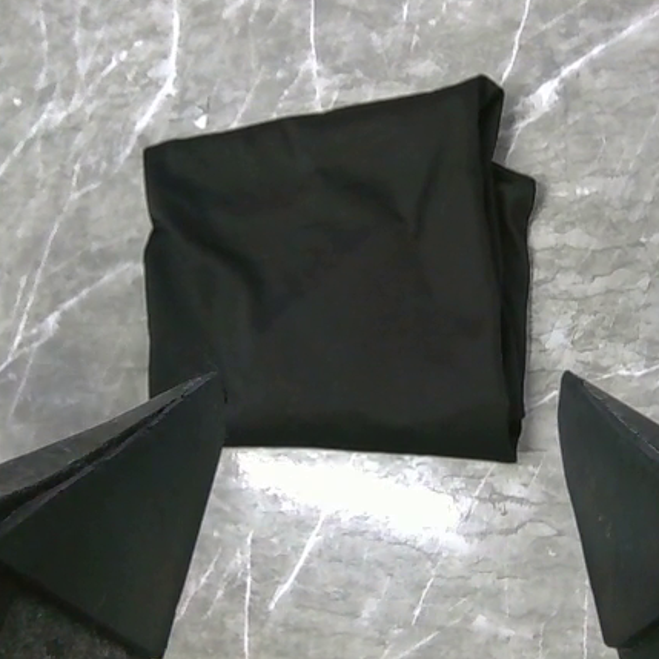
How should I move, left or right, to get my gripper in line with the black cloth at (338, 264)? The answer is left.
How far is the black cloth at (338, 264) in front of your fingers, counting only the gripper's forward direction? About 6.2 in.
